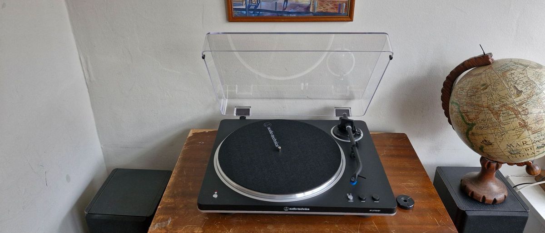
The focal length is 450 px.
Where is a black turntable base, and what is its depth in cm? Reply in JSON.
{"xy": [294, 170], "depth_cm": 91.0}
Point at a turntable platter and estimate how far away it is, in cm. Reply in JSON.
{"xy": [279, 160], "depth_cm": 93.8}
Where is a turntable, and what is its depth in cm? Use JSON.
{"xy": [295, 142], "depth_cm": 99.5}
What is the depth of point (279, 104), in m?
1.163
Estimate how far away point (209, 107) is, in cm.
118.2
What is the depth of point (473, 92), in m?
0.908
